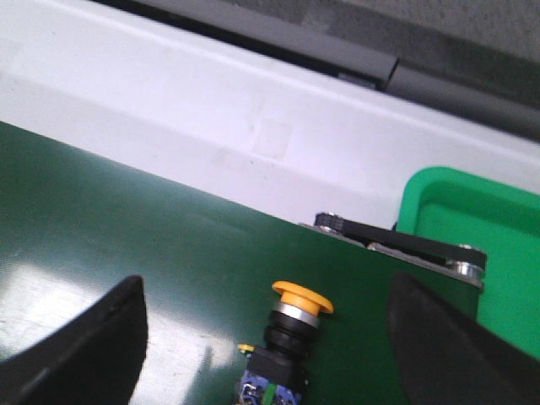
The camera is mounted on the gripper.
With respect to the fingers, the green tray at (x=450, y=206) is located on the right.
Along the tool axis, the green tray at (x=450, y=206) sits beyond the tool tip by 0.24 m.
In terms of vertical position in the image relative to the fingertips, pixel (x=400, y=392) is further down.
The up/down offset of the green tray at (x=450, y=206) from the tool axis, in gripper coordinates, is 0.07 m down.
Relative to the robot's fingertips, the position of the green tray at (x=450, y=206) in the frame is higher.
